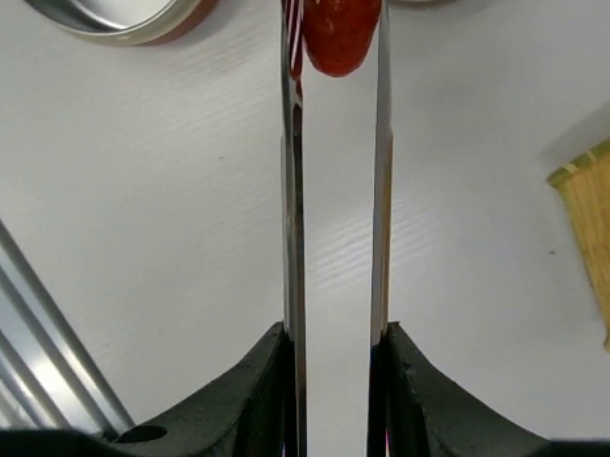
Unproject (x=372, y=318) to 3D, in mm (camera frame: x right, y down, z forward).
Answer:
(46, 61, 344)

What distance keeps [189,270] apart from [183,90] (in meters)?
0.116

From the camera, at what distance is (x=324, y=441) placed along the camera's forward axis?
38.3 centimetres

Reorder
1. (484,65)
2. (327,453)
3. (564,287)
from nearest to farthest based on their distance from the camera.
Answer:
(484,65) < (564,287) < (327,453)

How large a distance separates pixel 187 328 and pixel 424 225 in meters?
0.179

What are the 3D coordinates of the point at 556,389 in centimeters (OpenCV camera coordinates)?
(18.1, 11.6, 35.1)

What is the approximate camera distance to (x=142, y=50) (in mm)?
318

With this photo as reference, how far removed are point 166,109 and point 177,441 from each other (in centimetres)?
28.6

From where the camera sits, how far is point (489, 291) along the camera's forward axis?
33.6cm

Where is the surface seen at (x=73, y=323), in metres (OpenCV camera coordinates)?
(-0.164, 0.068, 0.377)

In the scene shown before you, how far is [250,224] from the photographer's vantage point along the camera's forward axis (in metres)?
0.341

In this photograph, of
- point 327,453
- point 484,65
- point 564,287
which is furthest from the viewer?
point 327,453

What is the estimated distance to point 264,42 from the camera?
1.014 feet

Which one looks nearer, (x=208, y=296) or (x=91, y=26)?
(x=91, y=26)

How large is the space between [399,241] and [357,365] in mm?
97

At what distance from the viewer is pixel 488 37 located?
294 millimetres

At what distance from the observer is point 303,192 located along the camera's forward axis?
331 mm

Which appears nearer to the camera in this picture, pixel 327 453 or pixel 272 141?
pixel 272 141

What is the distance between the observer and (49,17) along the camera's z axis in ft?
0.917

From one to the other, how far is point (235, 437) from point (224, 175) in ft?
0.897

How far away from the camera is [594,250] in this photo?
0.296 m

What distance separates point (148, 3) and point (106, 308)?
0.201 meters
